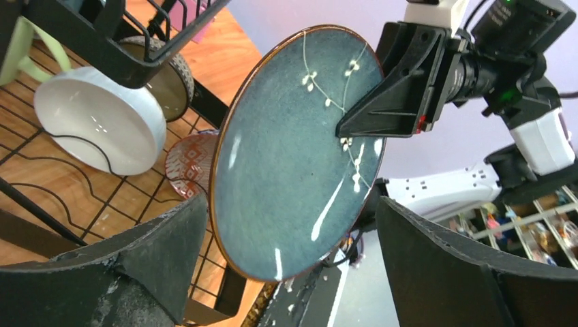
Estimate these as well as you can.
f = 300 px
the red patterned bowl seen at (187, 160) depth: 40.0 cm
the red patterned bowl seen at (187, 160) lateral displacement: left 14.4 cm
